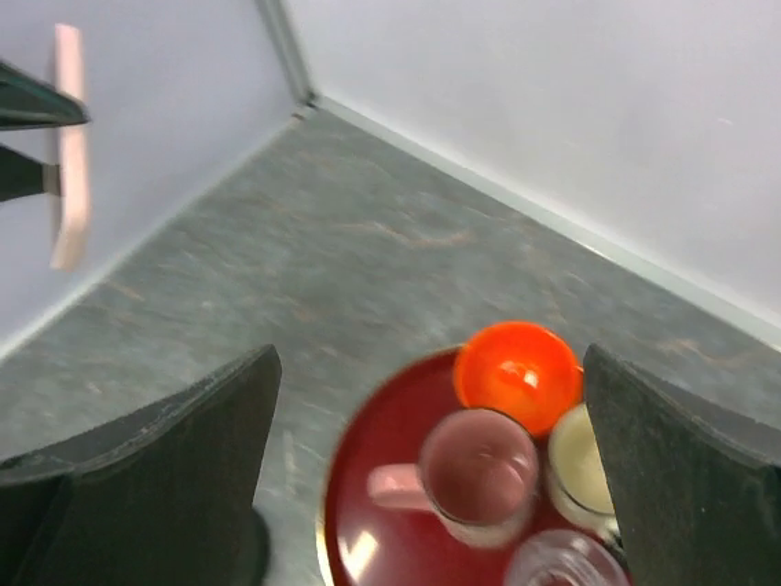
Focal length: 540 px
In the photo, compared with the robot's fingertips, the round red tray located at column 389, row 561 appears lower.
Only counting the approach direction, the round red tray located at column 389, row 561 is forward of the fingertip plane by 1.5 in.
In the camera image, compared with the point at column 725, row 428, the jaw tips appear higher.
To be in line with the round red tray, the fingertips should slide 1.5 in to the left.
